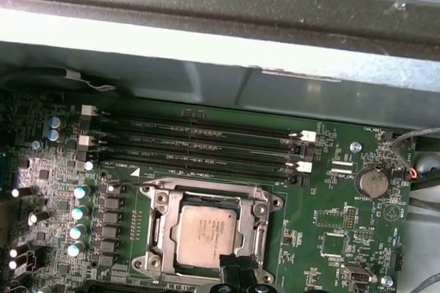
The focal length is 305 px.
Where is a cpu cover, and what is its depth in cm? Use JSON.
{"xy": [165, 220], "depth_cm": 21.1}
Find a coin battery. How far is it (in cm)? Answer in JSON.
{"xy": [372, 183], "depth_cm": 21.3}
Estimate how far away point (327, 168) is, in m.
0.219
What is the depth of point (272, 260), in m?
0.220
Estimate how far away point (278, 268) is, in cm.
22.0
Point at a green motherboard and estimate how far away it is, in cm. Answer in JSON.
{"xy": [334, 217], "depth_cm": 21.9}
